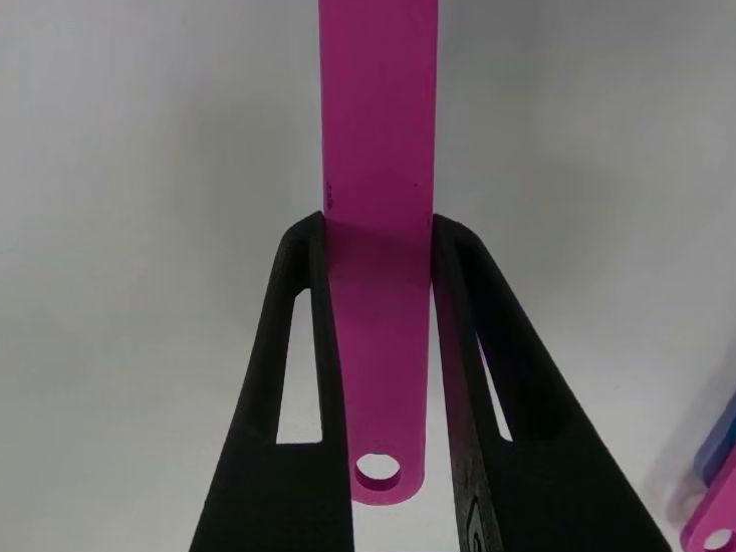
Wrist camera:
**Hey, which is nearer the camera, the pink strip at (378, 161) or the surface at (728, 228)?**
the pink strip at (378, 161)

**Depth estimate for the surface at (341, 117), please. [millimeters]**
about 109 millimeters

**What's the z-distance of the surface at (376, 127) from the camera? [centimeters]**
about 11.0 centimeters

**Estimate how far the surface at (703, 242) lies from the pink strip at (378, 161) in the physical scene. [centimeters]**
about 10.1 centimeters

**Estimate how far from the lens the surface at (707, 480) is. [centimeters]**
about 19.0 centimeters

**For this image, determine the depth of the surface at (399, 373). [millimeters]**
about 128 millimeters

